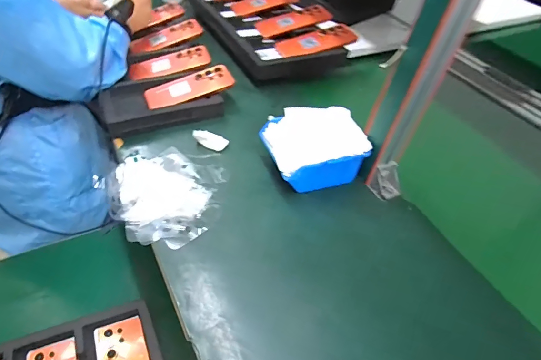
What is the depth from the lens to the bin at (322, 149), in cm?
57.4
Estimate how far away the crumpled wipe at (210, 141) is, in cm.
62.8
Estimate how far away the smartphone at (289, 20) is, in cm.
84.5
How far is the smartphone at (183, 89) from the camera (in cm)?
69.7
